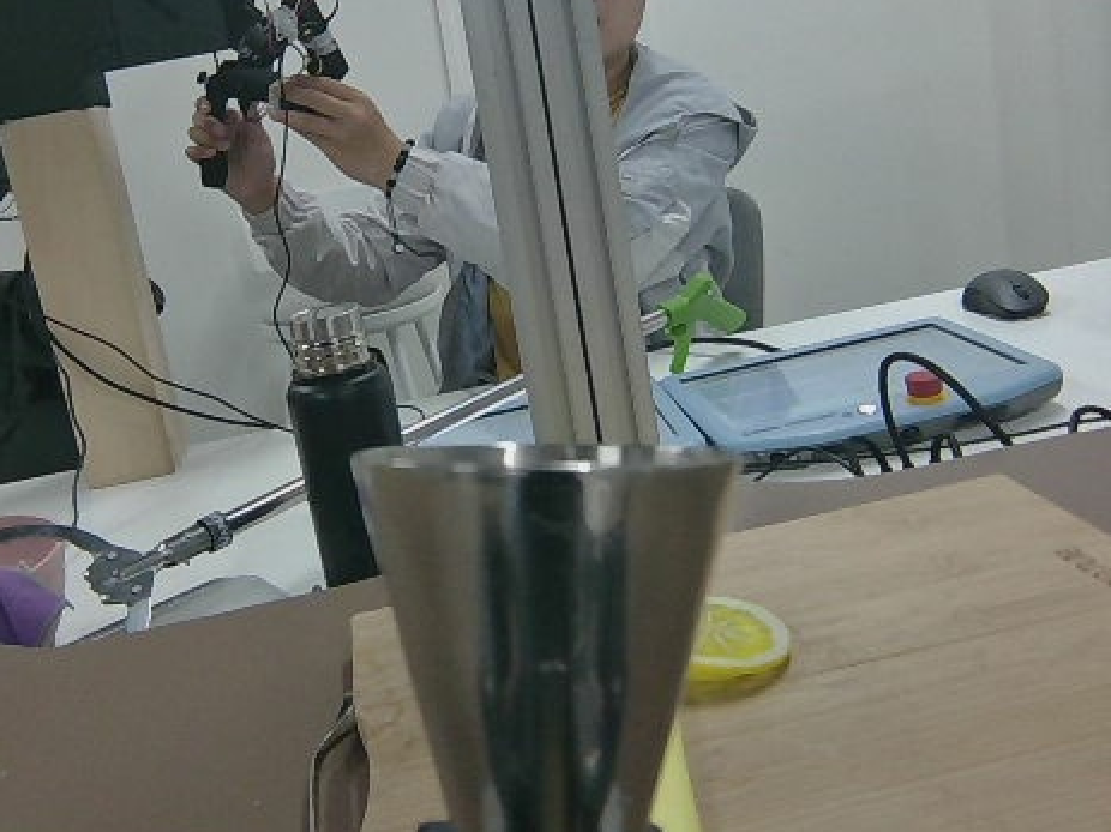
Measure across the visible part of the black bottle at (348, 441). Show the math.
Actual size ≈ 6.7 cm
Edges: (298, 452), (398, 431)
Size in the image = sqrt((398 - 298)^2 + (452 - 431)^2) = 102 px
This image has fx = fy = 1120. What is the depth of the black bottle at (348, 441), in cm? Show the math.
Depth = focal length * actual size / size in the image = 1120 * 6.7 / 102 = 73.6 cm
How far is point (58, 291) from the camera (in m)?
1.148
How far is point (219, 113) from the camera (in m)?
1.136
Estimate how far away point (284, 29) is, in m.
1.167
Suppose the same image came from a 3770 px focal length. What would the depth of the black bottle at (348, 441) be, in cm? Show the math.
Depth = focal length * actual size / size in the image = 3770 * 6.7 / 102 = 247.6 cm
